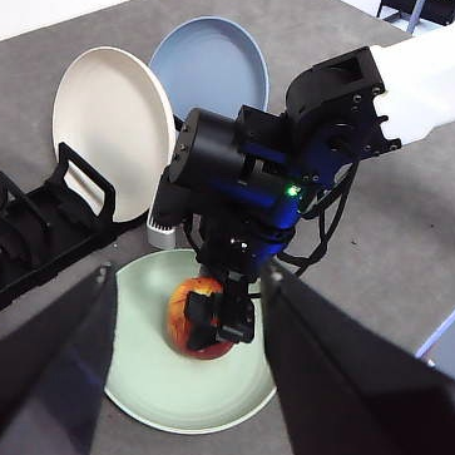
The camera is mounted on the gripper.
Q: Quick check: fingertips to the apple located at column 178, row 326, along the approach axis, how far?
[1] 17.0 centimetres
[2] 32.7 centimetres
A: [2]
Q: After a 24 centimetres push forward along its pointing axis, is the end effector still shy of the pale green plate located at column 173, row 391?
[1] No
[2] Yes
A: [2]
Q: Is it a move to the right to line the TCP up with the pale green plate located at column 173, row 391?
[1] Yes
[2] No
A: [2]
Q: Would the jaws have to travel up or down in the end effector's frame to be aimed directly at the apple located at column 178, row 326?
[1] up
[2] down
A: [2]
